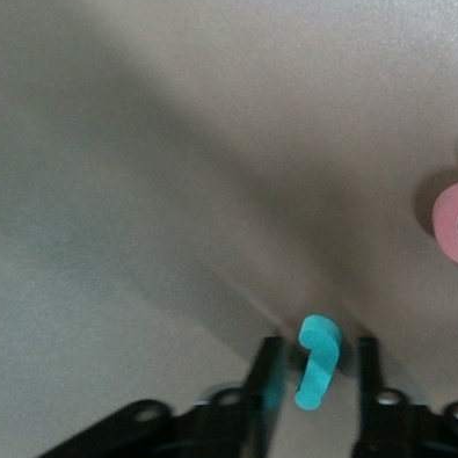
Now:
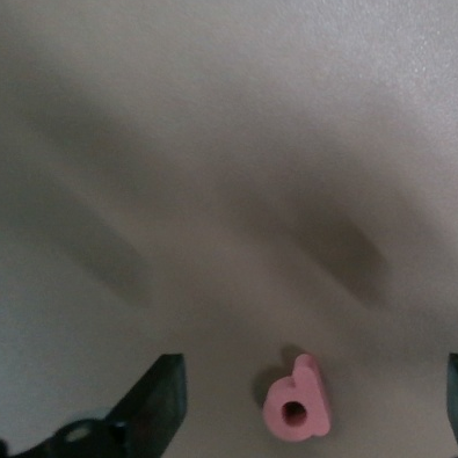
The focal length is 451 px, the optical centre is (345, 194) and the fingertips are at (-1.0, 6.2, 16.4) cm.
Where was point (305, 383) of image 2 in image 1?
out of view
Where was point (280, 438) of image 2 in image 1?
[455, 262]
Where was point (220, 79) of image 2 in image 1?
out of view
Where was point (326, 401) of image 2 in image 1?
out of view
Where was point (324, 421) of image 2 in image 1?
out of view
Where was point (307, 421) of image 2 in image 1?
out of view
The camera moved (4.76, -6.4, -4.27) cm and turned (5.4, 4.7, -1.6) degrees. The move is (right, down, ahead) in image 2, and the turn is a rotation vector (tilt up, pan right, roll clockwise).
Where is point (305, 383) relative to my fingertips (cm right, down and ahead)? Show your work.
Same point in image 1: out of view, so can't triangulate
Depth by eye ≈ 17.5 cm
Right of the camera = (x - centre x) × depth / focal length = (305 - 345) × 17.5 / 451 = -1.6 cm
Down from the camera = (y - centre y) × depth / focal length = (383 - 194) × 17.5 / 451 = 7.3 cm
From the fingertips = (right, down, depth) - fingertips = (-1.6, 7.3, 17.5) - (-1.0, 6.2, 16.4) = (-0.6, 1.1, 1.1) cm
Between the fingers? maybe
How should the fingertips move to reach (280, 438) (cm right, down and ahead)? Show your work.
Same point in image 1: (455, 262)
Lens distortion: small
Without the rotation = (455, 262) rotated by (-5.4, -4.7, 1.6) degrees = (416, 307)
Parallax in x = 416 - 280 = 136 px
Pixels from centre = 416 - 345 = 71 px
Depth = (focal length × move right - pixels from centre × move ahead) / parallax = (451 × 4.76 - 71 × (-4.27)) / 136 = (2146.76 - (-303.17)) / 136 = 2449.93 / 136 = 18.0 cm
Right of the camera ≈ -2.6 cm
Down from the camera ≈ 9.9 cm
From the fingertips = (right, down, depth) - fingertips = (-2.6, 9.9, 18.0) - (-1.0, 6.2, 16.4) = (-1.6, 3.7, 1.6) cm
Between the fingers? no
